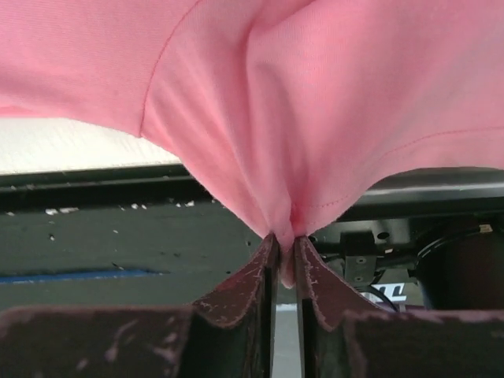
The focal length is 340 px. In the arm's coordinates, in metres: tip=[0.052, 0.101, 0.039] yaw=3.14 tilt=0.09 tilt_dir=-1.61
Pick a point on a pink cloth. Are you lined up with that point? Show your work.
Pink cloth: pixel (305, 96)
Spot straight below the gripper: (286, 238)
Offset right in the image ≈ 0.007 m
Offset up in the image ≈ 0.054 m
Image right, in the arm's axes = (cos(yaw), sin(yaw)) = (cos(3.14), sin(3.14)) = (-1.000, 0.002)
Image up, in the arm's axes = (-sin(yaw), cos(yaw)) = (-0.002, -1.000)
Move = offset right × image right + offset up × image up = 0.007 × (-1.000, 0.002) + 0.054 × (-0.002, -1.000) = (-0.007, -0.054) m
Target = tip + move = (0.052, 0.101) + (-0.007, -0.054) = (0.045, 0.047) m
Distance to move = √((-0.007)² + (-0.054)²) = 0.054 m
Lined up (within 0.02 m)? 0.054 ≥ 0.02, so no
